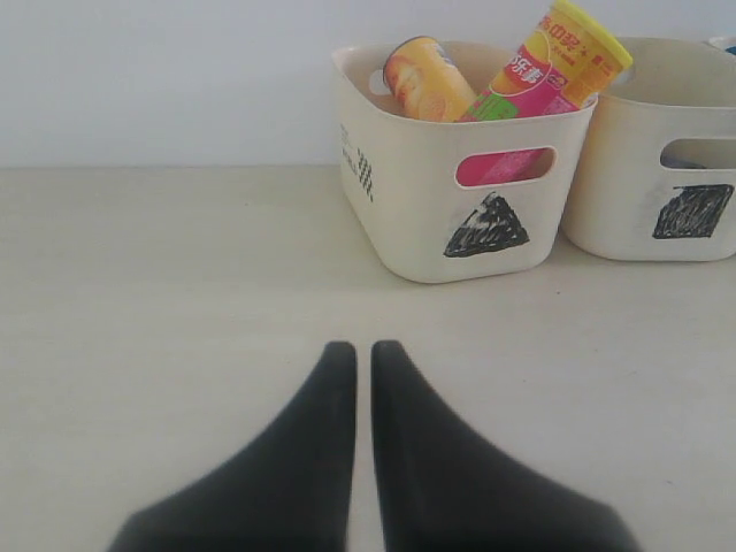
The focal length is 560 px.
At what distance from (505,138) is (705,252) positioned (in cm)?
23.5

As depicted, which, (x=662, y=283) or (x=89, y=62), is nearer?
(x=662, y=283)

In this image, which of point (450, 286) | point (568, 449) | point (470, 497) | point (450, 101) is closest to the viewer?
point (470, 497)

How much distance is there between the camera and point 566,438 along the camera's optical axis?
0.341 metres

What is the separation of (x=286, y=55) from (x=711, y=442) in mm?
505

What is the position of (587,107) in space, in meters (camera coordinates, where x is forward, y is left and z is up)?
(0.413, -0.160, 0.104)

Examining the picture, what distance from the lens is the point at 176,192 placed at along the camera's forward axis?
587 mm

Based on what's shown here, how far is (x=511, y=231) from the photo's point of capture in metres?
0.456

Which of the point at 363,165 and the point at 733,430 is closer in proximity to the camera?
the point at 733,430

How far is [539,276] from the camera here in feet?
1.595

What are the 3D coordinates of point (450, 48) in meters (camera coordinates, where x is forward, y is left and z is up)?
(0.580, -0.086, 0.205)

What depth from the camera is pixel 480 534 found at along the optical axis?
5.2 centimetres

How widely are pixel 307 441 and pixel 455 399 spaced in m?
0.302

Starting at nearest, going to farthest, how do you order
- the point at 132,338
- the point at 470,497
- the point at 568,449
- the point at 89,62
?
the point at 470,497
the point at 568,449
the point at 132,338
the point at 89,62

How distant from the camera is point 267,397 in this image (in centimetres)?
35.8

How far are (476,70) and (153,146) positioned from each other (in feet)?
1.199

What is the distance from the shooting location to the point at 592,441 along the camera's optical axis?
0.341 m

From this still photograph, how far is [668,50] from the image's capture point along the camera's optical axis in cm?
62.6

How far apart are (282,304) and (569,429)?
0.721 feet

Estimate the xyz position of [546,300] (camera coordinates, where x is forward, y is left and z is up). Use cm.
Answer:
(45.6, -14.5, -4.0)

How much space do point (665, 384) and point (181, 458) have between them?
31.2 centimetres

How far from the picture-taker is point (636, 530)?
0.965 feet
